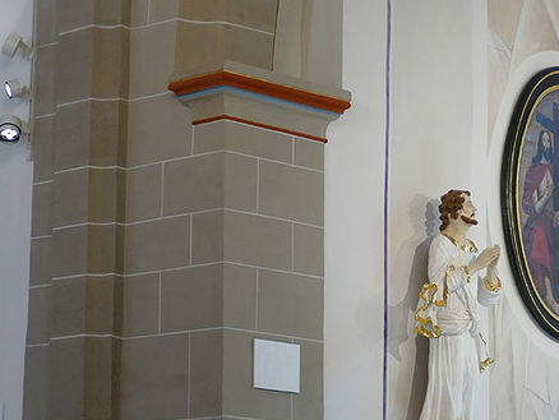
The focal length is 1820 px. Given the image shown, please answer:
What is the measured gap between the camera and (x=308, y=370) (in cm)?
778

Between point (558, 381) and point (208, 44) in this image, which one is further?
point (558, 381)

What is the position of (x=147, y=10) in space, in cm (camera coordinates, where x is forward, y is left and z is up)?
(801, 57, 87)

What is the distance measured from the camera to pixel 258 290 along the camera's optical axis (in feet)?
25.1

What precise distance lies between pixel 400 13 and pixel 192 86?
1430mm

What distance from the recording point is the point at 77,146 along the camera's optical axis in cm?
799

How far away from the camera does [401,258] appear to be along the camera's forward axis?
27.8 ft

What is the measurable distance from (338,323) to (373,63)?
4.17 ft

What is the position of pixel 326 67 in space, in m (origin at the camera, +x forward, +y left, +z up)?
(8.36, -0.21, 0.65)

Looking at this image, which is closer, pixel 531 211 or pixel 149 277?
pixel 149 277

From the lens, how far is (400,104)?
8.63 meters

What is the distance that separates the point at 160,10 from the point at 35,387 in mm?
1810

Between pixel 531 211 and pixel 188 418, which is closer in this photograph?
pixel 188 418

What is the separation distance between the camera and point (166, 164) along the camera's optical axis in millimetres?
7826

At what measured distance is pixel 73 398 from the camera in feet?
25.3

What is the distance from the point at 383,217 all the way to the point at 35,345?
170 cm

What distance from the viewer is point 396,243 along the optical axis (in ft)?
27.8

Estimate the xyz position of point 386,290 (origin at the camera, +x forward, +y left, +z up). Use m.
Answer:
(8.36, -0.49, -0.37)

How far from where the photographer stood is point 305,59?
8270mm

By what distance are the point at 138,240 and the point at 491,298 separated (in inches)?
70.9

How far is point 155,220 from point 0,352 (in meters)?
1.28
